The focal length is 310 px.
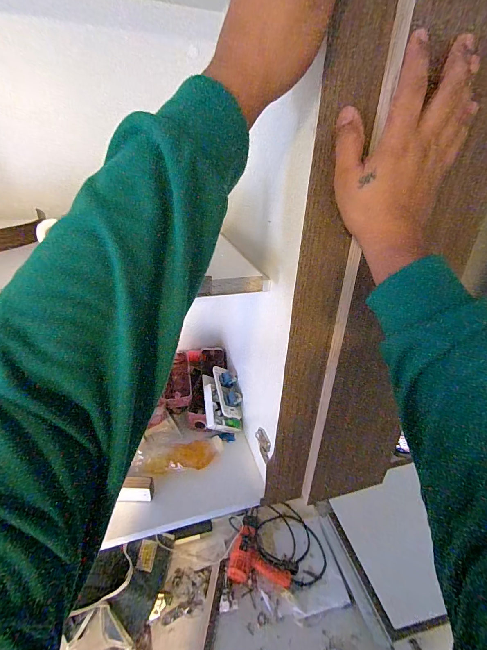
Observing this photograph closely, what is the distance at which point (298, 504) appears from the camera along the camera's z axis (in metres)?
1.141

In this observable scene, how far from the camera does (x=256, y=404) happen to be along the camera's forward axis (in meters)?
0.557

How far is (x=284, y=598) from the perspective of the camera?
920mm

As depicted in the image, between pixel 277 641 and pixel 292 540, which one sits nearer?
pixel 277 641

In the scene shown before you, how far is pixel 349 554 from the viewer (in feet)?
3.277

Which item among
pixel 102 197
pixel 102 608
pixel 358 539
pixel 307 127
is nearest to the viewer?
pixel 102 197

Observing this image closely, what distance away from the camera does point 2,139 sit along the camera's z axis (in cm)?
51.4

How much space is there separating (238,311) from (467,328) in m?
0.396

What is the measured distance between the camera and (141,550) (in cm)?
91.8

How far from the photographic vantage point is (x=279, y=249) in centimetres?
39.1

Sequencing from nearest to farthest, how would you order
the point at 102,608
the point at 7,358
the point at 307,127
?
the point at 7,358 < the point at 307,127 < the point at 102,608

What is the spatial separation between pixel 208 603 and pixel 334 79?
3.945 feet

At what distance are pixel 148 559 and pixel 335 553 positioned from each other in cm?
59.3

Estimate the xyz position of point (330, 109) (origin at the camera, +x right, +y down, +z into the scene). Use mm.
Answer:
(77, -192, 277)

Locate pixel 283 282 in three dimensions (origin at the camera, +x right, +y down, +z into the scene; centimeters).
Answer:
(5.0, -5.3, 38.9)

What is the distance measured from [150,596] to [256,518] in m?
0.383

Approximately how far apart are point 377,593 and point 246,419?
75.8 centimetres

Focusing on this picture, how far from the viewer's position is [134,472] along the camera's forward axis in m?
0.534

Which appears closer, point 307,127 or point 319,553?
point 307,127

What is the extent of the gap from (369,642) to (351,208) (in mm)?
1134

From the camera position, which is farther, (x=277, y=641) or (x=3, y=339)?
(x=277, y=641)

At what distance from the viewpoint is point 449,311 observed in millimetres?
267
